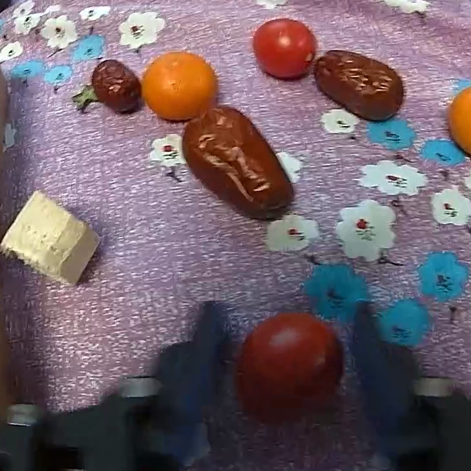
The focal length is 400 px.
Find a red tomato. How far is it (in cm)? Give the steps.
Pixel: (284, 44)
Edge pixels: (253, 48), (316, 48)
Size in pixels = 316 - 253 = 63 px
Actual size ≈ 3.0 cm
Depth = focal length × actual size / size in pixels = 400 × 3.0 / 63 = 19.0 cm
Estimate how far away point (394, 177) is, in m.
0.16
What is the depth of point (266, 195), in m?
0.14
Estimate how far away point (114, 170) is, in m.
0.16
